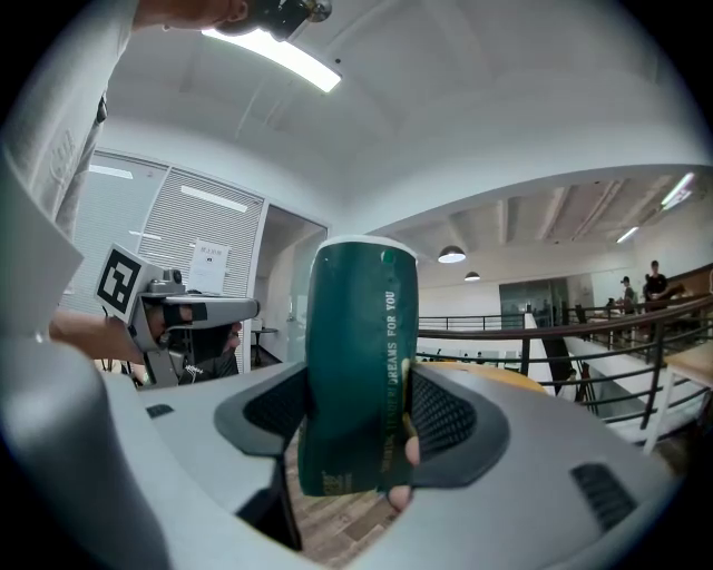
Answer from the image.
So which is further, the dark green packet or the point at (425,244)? the point at (425,244)
